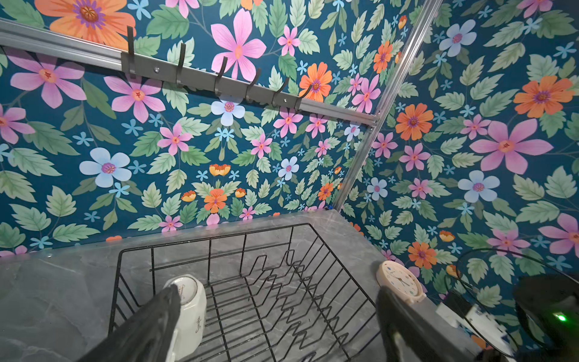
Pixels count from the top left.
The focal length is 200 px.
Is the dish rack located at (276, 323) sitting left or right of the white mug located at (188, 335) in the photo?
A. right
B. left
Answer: A. right
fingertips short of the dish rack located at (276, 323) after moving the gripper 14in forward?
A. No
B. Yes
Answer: A. No
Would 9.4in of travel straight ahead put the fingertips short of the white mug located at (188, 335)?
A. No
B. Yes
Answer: A. No
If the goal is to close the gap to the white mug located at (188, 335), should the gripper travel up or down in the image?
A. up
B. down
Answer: B. down
